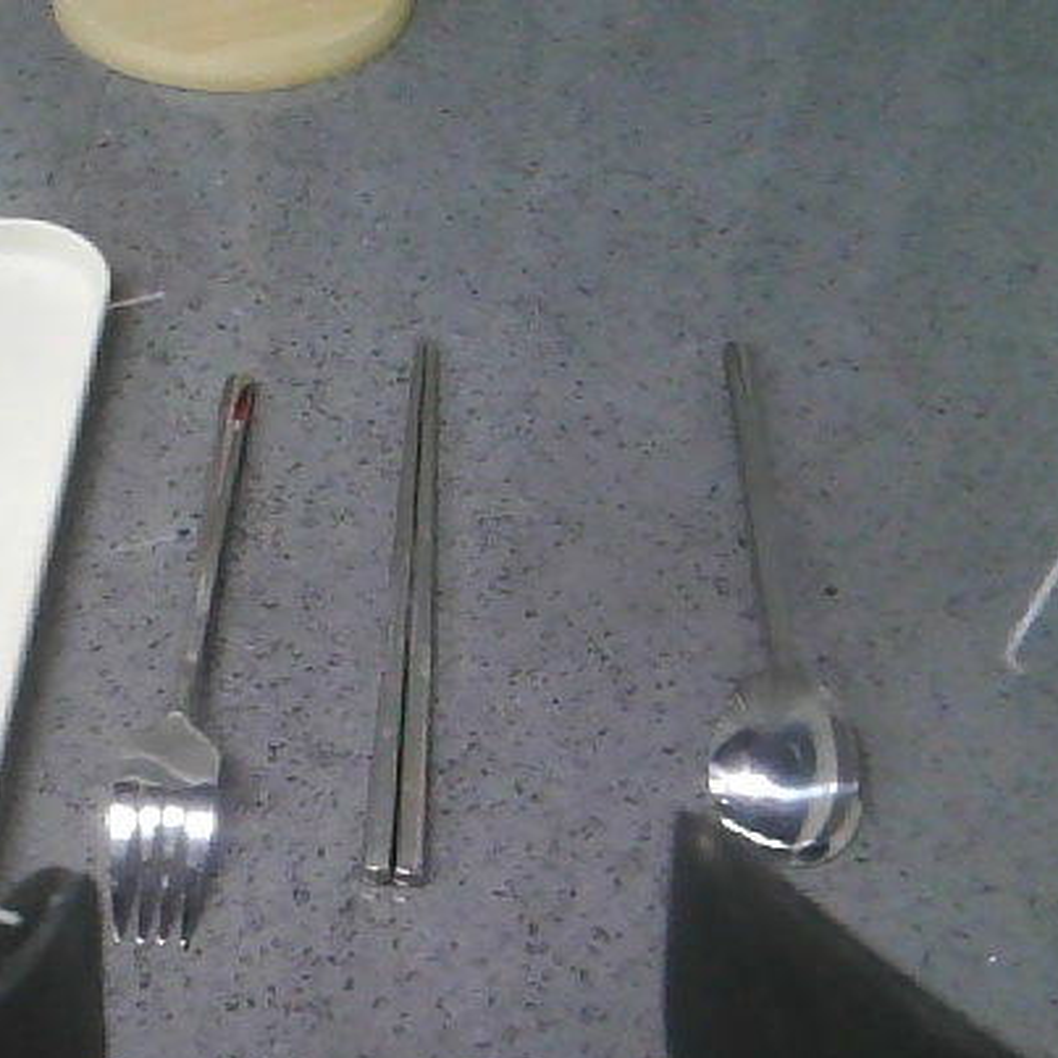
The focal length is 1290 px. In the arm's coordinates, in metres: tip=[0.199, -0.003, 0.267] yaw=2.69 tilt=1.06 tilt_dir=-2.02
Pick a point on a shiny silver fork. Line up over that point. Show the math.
Shiny silver fork: at (179, 694)
Where the gripper would land: below the image
Gap right in the image ≈ -0.054 m
Gap up in the image ≈ 0.143 m
Image right, in the arm's axes = (cos(yaw), sin(yaw)) = (cos(2.69), sin(2.69)) = (-0.900, 0.436)
Image up, in the arm's axes = (-sin(yaw), cos(yaw)) = (-0.436, -0.900)
Move = gap right * image right + gap up * image up = -0.054 * (-0.900, 0.436) + 0.143 * (-0.436, -0.900) = (-0.014, -0.152) m
Goal = tip + move = (0.199, -0.003) + (-0.014, -0.152) = (0.185, -0.155) m
Length of the move = sqrt((-0.014)^2 + (-0.152)^2) = 0.153 m
Lined up before the move (within 0.02 m)? 0.153 >= 0.02, so no
